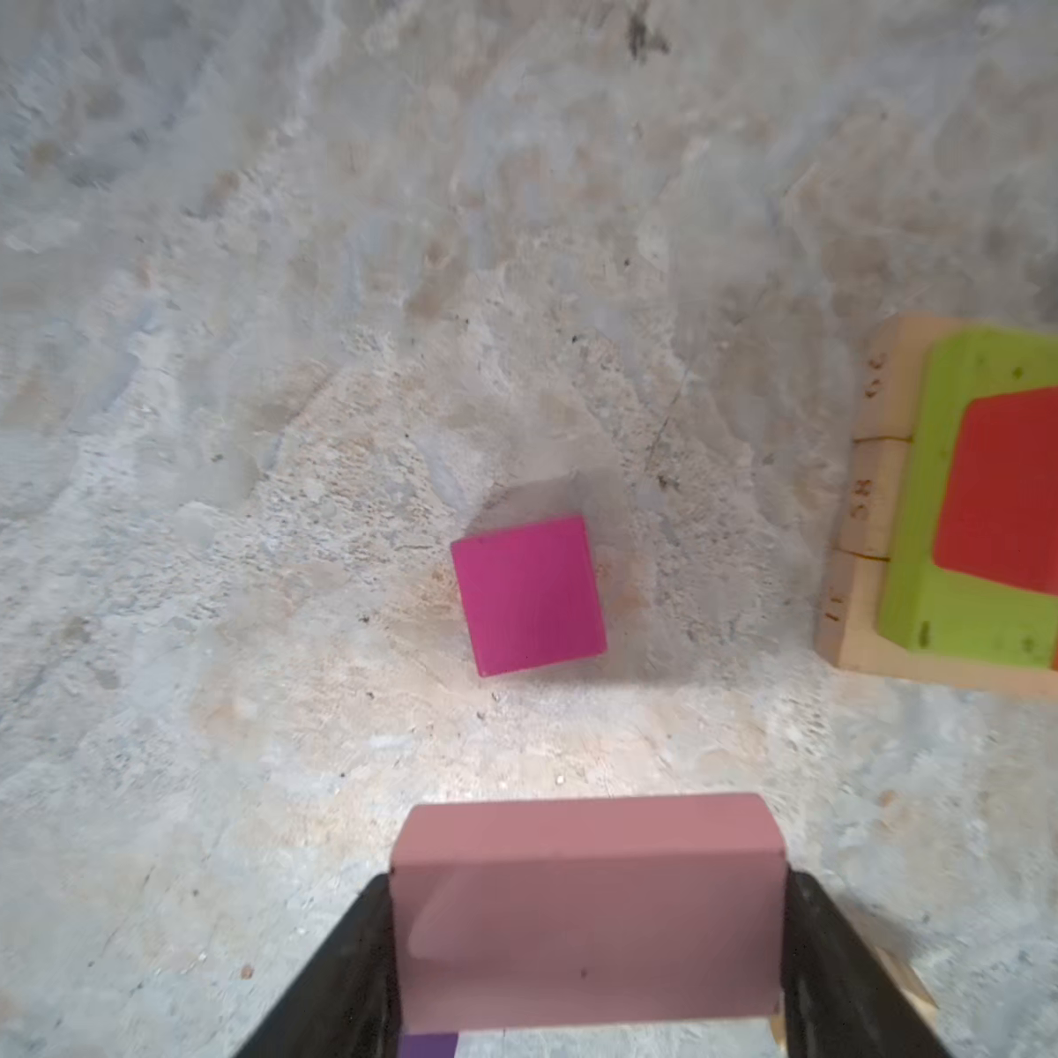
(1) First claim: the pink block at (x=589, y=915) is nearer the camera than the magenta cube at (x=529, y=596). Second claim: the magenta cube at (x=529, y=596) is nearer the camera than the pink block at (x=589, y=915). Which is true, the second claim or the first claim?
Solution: the first claim
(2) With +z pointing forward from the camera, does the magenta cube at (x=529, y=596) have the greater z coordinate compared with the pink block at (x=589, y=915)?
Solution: yes
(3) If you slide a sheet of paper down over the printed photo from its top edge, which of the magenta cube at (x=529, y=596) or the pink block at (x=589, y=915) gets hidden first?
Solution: the magenta cube
